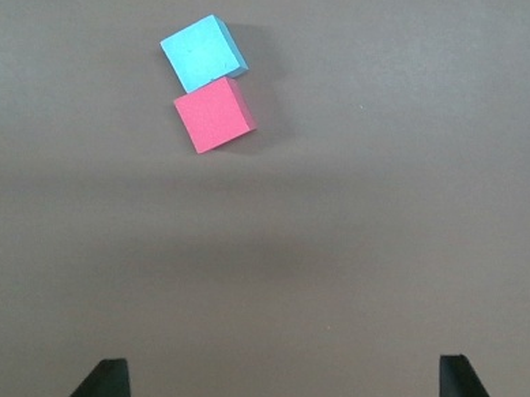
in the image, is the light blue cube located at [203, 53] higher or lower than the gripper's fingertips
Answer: Higher
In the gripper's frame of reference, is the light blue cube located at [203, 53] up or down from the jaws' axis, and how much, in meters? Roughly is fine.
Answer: 0.13 meters up
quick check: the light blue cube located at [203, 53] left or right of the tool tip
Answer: Left
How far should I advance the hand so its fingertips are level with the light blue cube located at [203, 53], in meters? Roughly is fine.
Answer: Roughly 0.38 meters
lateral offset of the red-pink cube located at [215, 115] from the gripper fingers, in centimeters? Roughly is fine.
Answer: 9 centimeters to the left
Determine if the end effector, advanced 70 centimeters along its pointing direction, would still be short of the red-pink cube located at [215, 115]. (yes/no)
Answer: No
